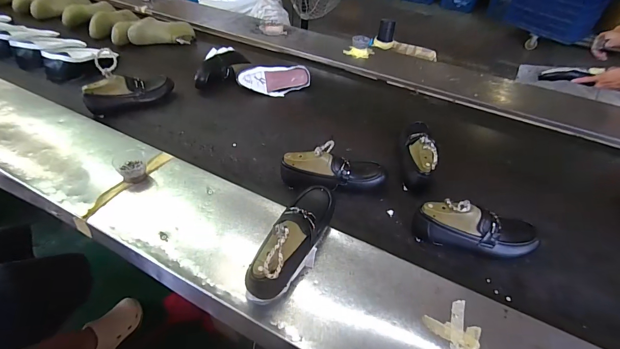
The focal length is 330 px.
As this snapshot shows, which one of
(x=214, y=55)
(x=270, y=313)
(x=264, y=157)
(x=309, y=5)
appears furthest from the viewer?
(x=309, y=5)

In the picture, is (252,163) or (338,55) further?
(338,55)

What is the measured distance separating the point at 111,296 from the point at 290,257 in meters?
0.93

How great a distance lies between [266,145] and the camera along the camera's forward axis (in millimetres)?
874

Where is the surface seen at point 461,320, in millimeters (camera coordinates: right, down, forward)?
(241, 231, 520)

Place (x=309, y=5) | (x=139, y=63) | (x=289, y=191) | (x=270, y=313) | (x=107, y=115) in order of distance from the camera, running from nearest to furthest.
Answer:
(x=270, y=313)
(x=289, y=191)
(x=107, y=115)
(x=139, y=63)
(x=309, y=5)

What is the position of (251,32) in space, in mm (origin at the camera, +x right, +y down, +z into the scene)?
(-237, -577, 1330)

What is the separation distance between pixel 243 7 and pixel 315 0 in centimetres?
52.8

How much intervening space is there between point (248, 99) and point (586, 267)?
0.94 meters

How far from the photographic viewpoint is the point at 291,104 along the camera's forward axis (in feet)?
3.34

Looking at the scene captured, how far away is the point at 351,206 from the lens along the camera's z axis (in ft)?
2.44

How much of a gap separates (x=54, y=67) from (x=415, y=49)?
1357 mm

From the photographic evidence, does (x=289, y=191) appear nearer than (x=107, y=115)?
Yes

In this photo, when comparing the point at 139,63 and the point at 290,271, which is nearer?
the point at 290,271

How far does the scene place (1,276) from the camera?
73.9 centimetres

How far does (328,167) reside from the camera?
0.72m

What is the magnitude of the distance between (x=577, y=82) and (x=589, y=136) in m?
0.37

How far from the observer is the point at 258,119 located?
37.88 inches

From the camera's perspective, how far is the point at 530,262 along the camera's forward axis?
646 millimetres

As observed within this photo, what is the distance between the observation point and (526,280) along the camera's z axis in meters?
0.62

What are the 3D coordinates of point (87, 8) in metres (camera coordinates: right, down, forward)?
(-0.956, -0.714, 1.409)

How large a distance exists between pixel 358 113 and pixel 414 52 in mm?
661

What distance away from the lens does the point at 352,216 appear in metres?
0.73
